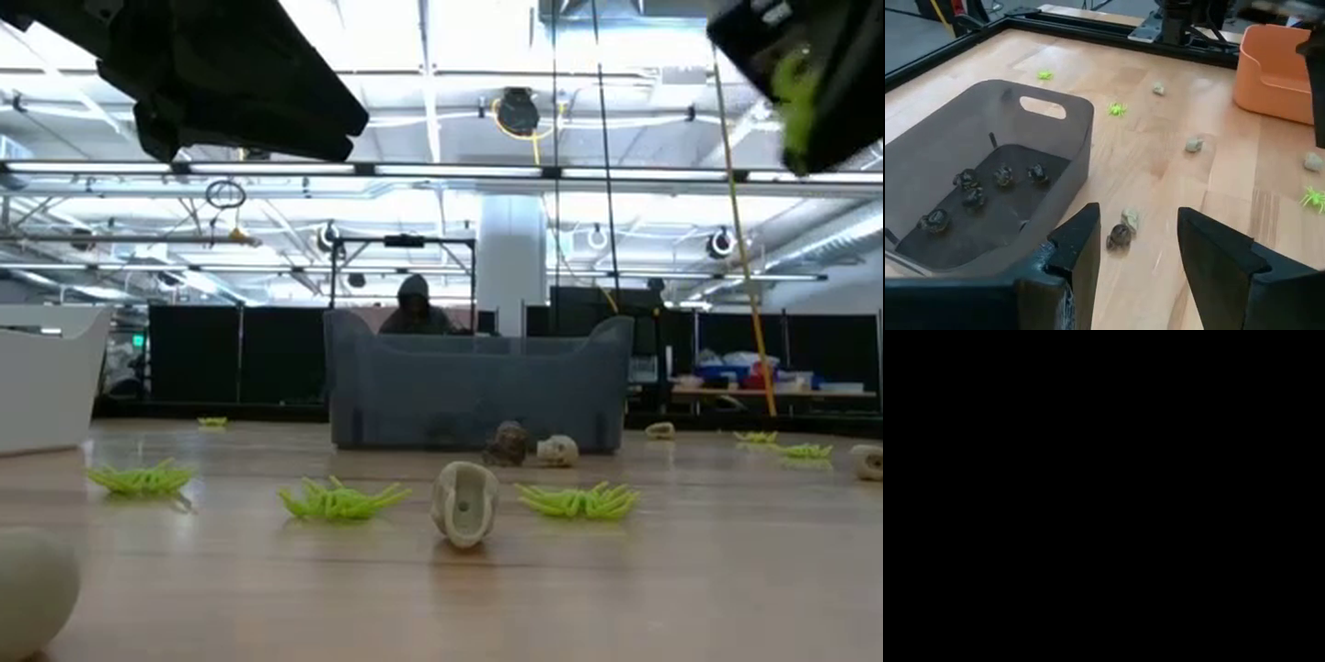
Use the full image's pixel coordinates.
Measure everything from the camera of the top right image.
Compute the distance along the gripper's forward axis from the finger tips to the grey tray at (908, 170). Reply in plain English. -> Roughly 146 millimeters.
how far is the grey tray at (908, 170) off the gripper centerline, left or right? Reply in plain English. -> From here, 186 millimeters left.
